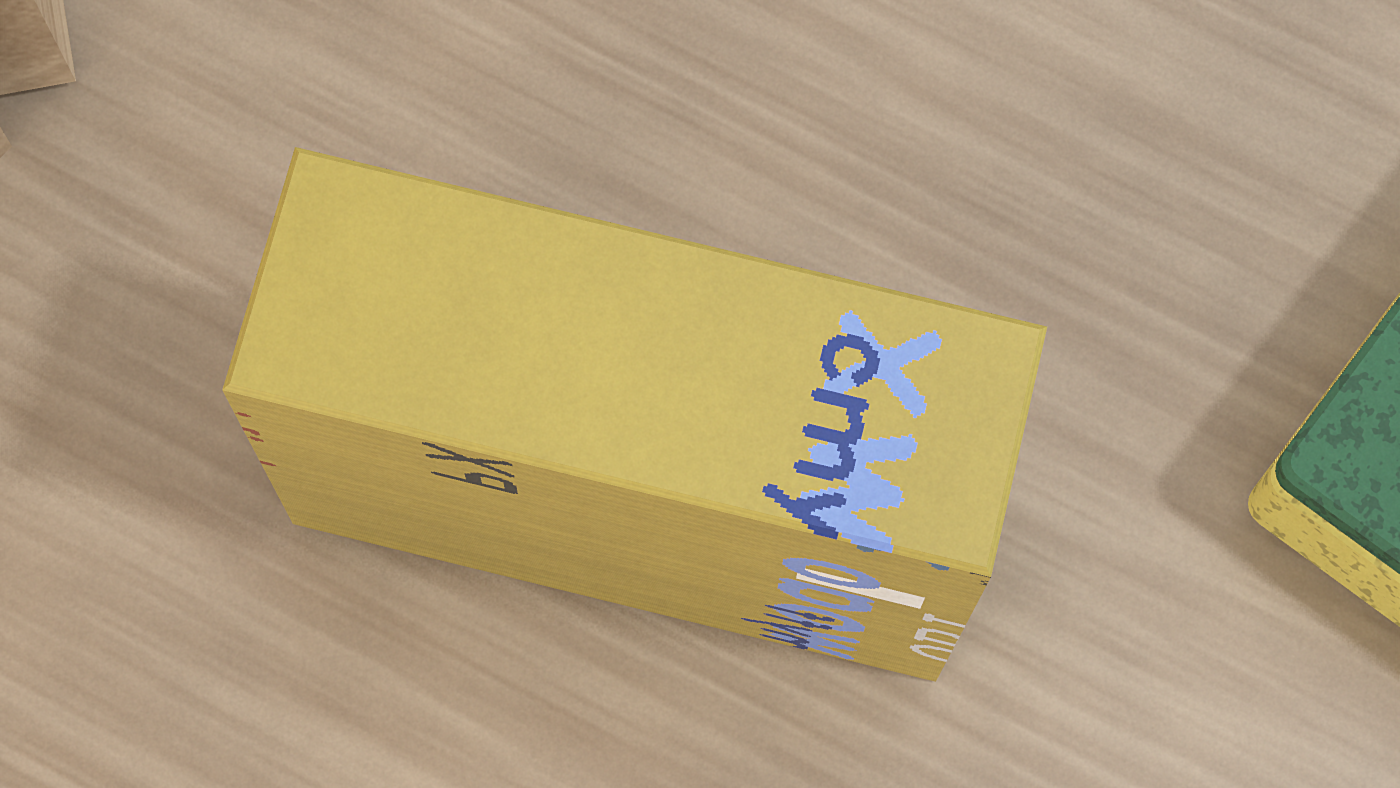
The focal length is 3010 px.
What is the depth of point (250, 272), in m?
0.42
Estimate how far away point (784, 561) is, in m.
0.35
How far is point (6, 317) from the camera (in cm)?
41.3
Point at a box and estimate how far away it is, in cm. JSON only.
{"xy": [631, 413], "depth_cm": 33.9}
